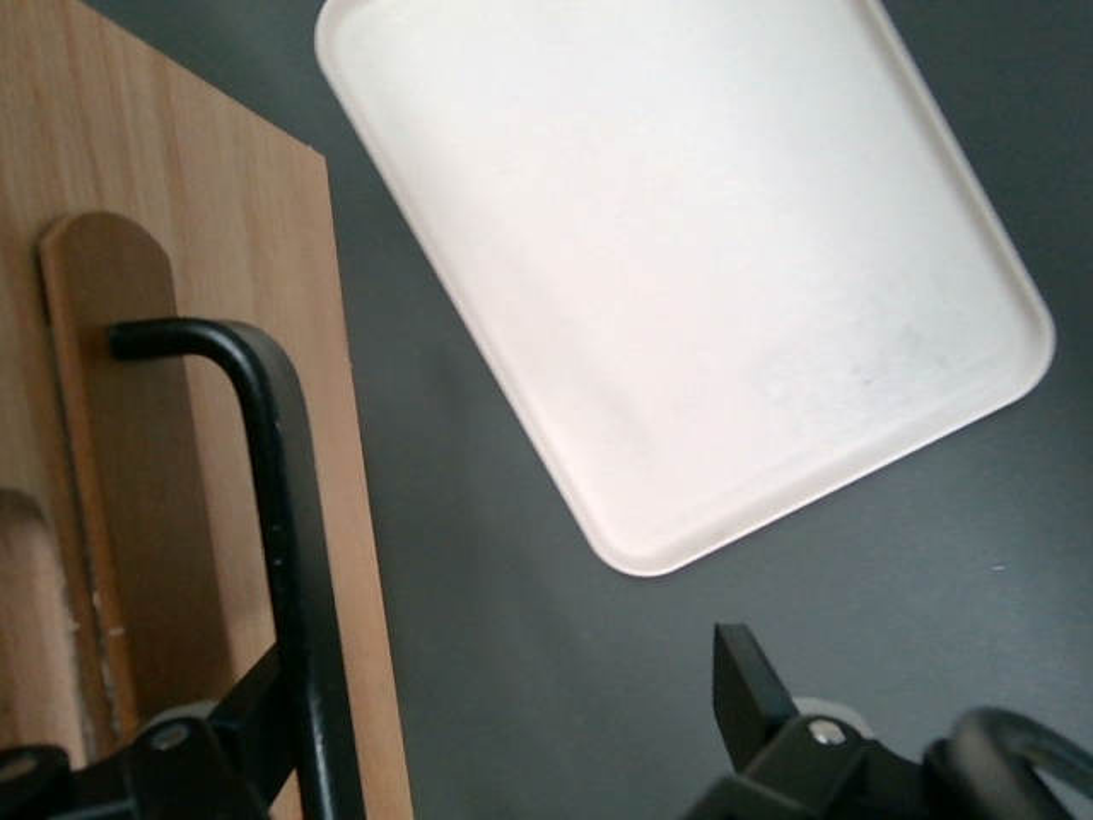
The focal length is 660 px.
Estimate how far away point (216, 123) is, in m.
0.191
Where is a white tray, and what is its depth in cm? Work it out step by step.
Pixel: (726, 263)
Endpoints: (462, 314), (913, 68)
Apparent size = sqrt((913 - 462)^2 + (314 - 68)^2) = 514 px
Physical size ≈ 27.6 cm
Depth = focal length * physical size / apparent size = 660 * 27.6 / 514 = 35.4 cm
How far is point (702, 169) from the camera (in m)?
0.363
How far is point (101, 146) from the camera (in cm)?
14.5
